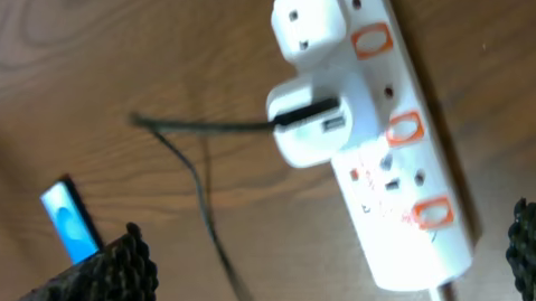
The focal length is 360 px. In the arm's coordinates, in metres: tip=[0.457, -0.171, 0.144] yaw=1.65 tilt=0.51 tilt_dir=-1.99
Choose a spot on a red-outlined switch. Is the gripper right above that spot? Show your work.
Red-outlined switch: pixel (407, 128)
Going straight down, the gripper lands at: (419, 137)
Offset right in the picture ≈ -0.007 m
Offset up in the picture ≈ 0.005 m
Picture right, in the arm's axes = (cos(yaw), sin(yaw)) = (cos(1.65), sin(1.65)) = (-0.079, 0.997)
Picture up, in the arm's axes = (-sin(yaw), cos(yaw)) = (-0.997, -0.079)
Move = offset right × picture right + offset up × picture up = -0.007 × (-0.079, 0.997) + 0.005 × (-0.997, -0.079) = (-0.004, -0.007) m
Goal = tip + move = (0.457, -0.171) + (-0.004, -0.007) = (0.453, -0.178) m
Distance to move = √((-0.004)² + (-0.007)²) = 0.008 m
Lined up (within 0.02 m)? 0.008 < 0.02, so yes
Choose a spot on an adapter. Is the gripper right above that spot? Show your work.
Adapter: pixel (311, 128)
Going straight down, the gripper lands at: (419, 137)
Offset right in the picture ≈ -0.052 m
Offset up in the picture ≈ 0.007 m
Picture right, in the arm's axes = (cos(yaw), sin(yaw)) = (cos(1.65), sin(1.65)) = (-0.079, 0.997)
Picture up, in the arm's axes = (-sin(yaw), cos(yaw)) = (-0.997, -0.079)
Move = offset right × picture right + offset up × picture up = -0.052 × (-0.079, 0.997) + 0.007 × (-0.997, -0.079) = (-0.003, -0.052) m
Goal = tip + move = (0.457, -0.171) + (-0.003, -0.052) = (0.454, -0.223) m
Distance to move = √((-0.003)² + (-0.052)²) = 0.052 m
Lined up (within 0.02 m)? 0.052 ≥ 0.02, so no
